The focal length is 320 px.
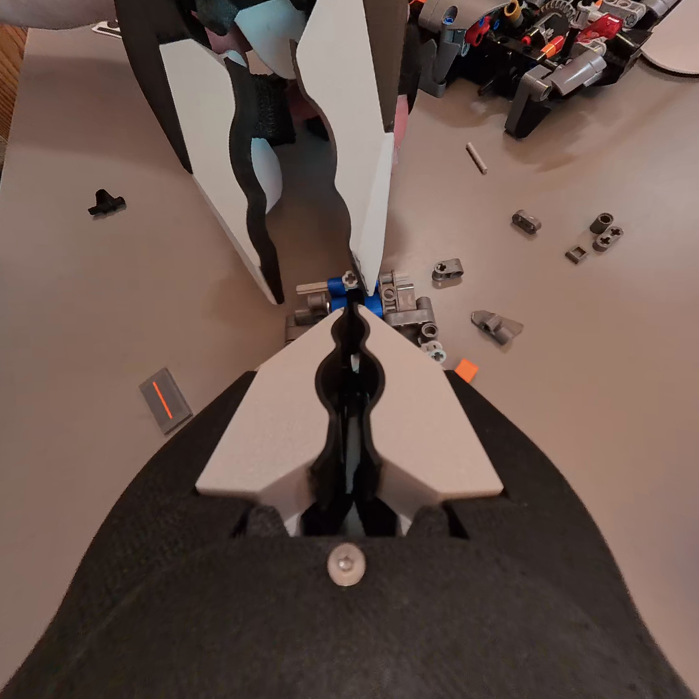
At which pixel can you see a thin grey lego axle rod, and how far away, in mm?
(476, 157), 192 mm

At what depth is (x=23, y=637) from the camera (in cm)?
14.4

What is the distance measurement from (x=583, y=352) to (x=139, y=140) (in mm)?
326

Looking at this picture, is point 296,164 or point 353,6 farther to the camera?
point 296,164

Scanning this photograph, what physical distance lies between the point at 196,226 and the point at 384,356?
0.569 ft

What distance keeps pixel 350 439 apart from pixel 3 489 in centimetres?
18.0

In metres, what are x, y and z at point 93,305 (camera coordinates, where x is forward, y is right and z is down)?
(0.197, -0.157, -0.028)

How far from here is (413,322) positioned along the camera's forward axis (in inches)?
5.84

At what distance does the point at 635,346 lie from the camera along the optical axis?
15.0 cm

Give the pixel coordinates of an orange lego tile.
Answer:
(466, 370)

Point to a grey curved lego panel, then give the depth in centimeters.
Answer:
(496,325), 15.6 centimeters

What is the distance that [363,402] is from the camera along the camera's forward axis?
0.155 metres

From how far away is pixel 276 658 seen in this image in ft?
0.137

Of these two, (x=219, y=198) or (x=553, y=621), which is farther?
(x=219, y=198)

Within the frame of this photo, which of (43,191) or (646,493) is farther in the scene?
(43,191)

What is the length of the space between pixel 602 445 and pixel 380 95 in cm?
16.4

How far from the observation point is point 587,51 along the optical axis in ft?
0.560

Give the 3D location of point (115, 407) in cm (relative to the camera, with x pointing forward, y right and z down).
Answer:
(17.4, -12.5, 3.1)

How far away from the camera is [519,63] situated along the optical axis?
18.8cm

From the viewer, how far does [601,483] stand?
135 mm
